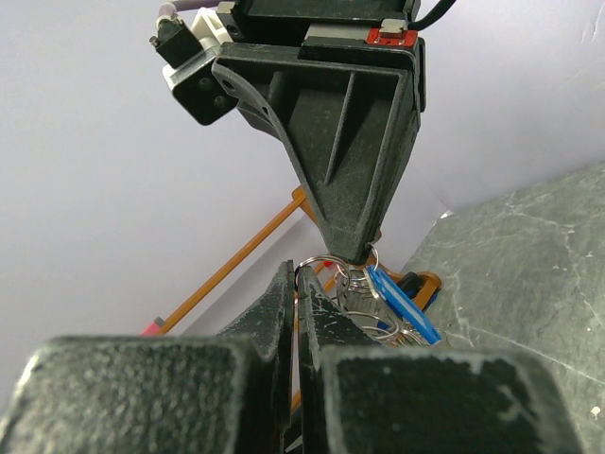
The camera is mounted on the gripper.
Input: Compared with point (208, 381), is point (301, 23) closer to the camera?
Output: Nope
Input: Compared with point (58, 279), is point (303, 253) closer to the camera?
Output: Nope
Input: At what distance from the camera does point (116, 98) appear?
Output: 0.690 m
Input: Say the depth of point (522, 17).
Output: 0.620 m
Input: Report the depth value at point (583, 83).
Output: 0.622 m
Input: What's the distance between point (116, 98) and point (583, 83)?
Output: 0.830 m
